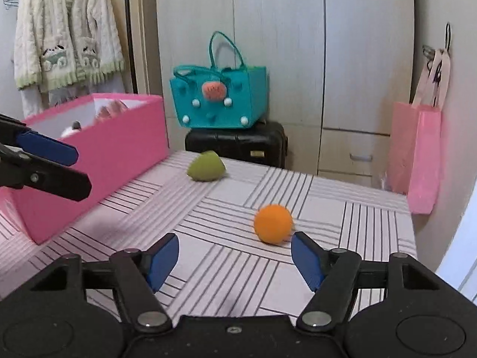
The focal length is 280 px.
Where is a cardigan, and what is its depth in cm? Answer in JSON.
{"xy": [64, 28], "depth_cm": 94.3}
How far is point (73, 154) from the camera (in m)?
0.23
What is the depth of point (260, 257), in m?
0.28
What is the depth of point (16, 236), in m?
0.29
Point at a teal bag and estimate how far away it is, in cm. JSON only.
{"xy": [219, 99], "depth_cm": 94.2}
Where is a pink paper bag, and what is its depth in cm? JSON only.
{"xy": [417, 156], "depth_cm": 56.2}
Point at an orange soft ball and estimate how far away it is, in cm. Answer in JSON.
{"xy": [273, 223], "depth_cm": 28.1}
